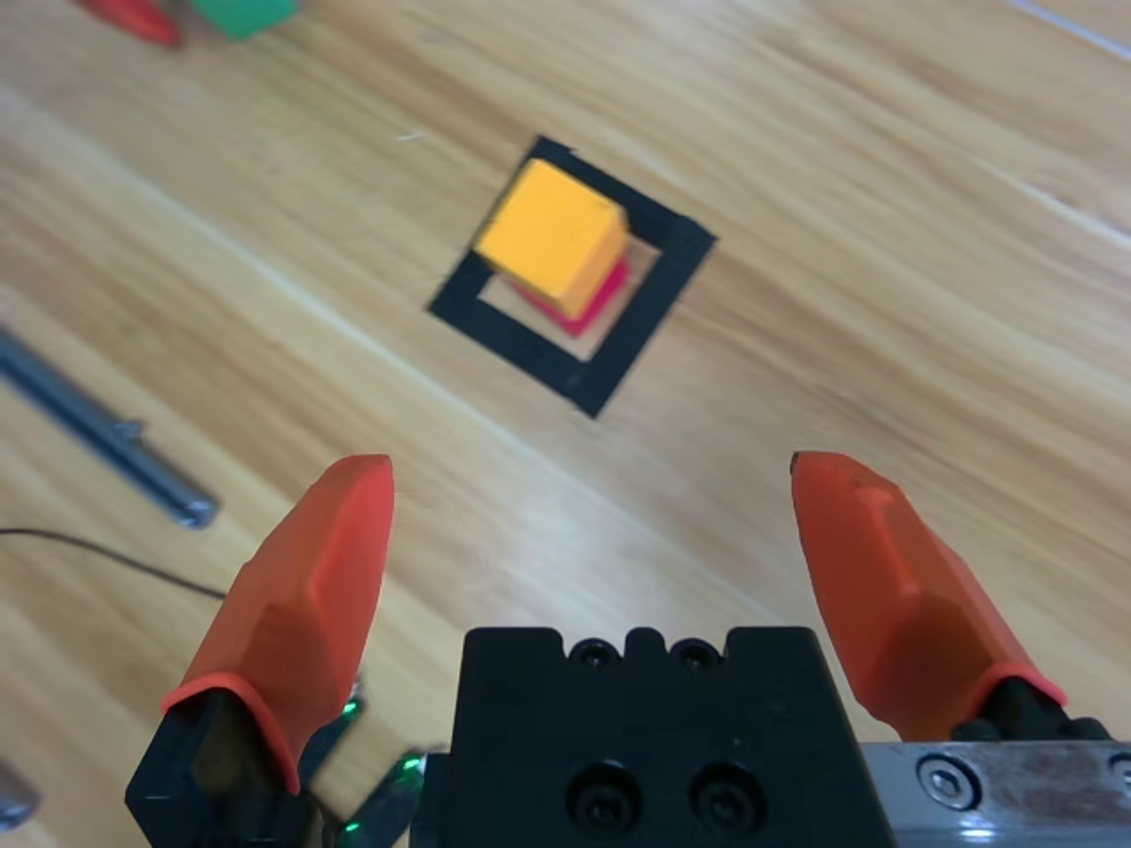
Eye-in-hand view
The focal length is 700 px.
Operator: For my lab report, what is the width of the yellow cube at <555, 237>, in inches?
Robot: 1.9 inches
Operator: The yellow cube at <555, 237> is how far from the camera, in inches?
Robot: 9.8 inches
